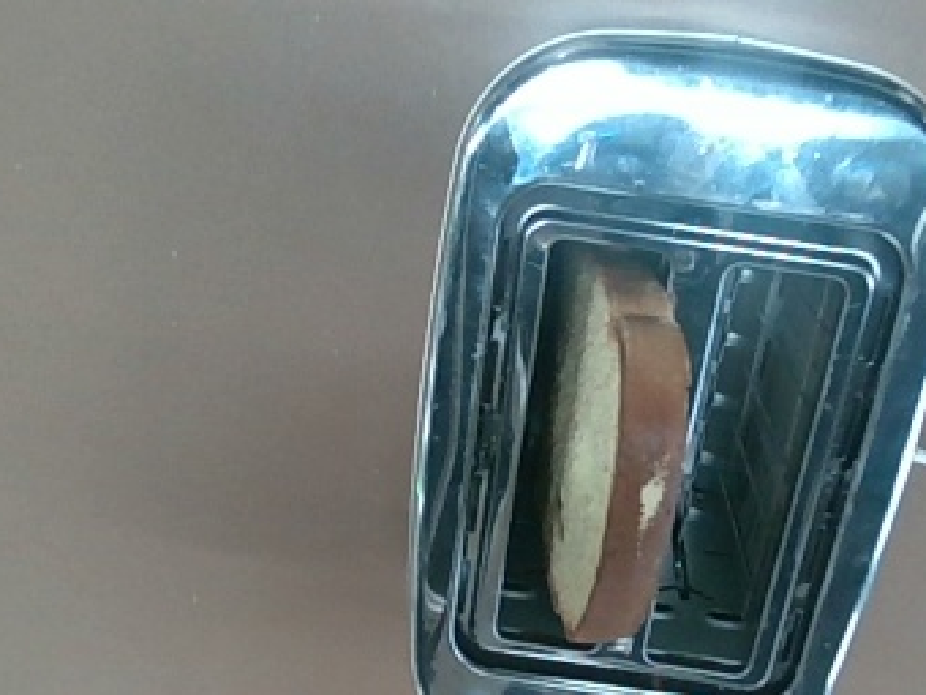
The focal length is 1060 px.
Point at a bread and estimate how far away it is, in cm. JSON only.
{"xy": [622, 369], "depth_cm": 28.1}
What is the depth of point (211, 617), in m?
0.588
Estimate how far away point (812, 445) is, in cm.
33.3
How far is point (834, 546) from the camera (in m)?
0.342
